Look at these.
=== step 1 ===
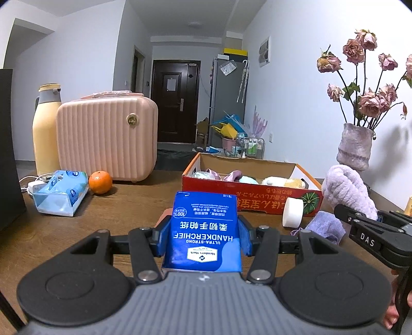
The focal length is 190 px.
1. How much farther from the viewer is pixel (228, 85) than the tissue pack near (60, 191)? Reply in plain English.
by 2500 mm
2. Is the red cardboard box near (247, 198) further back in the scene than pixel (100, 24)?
no
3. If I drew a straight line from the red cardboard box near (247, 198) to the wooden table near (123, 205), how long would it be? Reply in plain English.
Approximately 271 mm.
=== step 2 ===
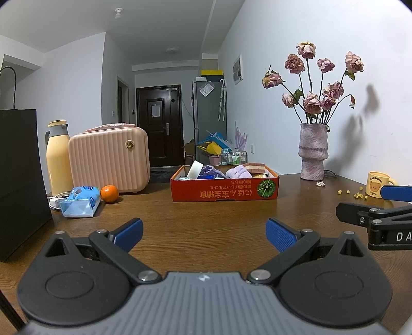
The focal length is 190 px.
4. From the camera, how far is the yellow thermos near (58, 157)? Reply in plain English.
About 588 mm.
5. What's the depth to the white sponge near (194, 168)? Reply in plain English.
Looks like 596 mm.
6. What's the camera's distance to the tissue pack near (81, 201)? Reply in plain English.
The camera is 446 mm from the tissue pack near (81, 201).
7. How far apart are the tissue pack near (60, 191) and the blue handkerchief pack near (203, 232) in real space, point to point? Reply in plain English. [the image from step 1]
Somewhere around 341 mm.
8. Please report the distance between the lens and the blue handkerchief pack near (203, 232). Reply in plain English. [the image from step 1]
It's roughly 126 mm from the lens.
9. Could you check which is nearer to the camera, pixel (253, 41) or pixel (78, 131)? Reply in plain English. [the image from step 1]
Pixel (78, 131) is closer to the camera.
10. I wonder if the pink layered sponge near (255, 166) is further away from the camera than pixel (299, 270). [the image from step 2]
yes
